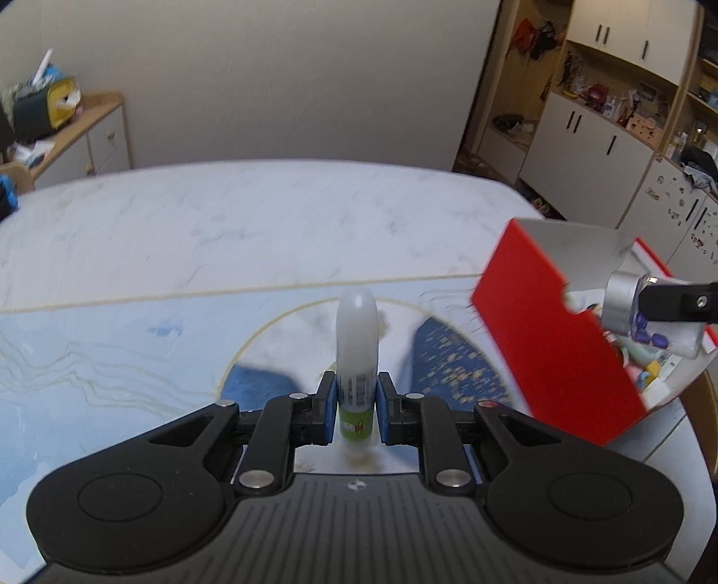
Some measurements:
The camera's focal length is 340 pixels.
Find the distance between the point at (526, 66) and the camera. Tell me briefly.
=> The camera sees the point at (526, 66) at a depth of 2.143 meters.
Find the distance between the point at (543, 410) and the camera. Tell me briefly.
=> The camera sees the point at (543, 410) at a depth of 0.245 meters.
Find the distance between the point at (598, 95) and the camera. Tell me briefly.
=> The camera sees the point at (598, 95) at a depth of 1.642 meters.
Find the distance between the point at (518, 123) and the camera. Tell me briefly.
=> The camera sees the point at (518, 123) at a depth of 2.377 meters.
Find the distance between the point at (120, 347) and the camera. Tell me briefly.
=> The camera sees the point at (120, 347) at a depth of 0.241 meters.
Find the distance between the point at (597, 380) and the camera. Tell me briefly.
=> The camera sees the point at (597, 380) at a depth of 0.190 meters.
